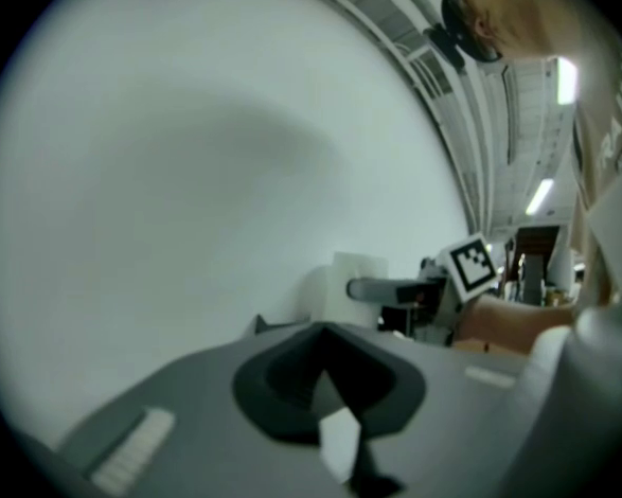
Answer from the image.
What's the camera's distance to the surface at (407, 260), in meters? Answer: I'd estimate 0.468 meters.
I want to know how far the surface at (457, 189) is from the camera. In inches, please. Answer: 60.6 inches, roughly.
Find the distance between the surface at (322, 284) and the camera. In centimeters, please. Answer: Somewhere near 26.8 centimeters.
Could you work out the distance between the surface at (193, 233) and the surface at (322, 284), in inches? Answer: I get 8.0 inches.
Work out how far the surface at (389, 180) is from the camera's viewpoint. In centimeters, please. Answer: Estimated at 41.1 centimeters.
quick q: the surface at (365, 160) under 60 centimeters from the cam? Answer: Yes.
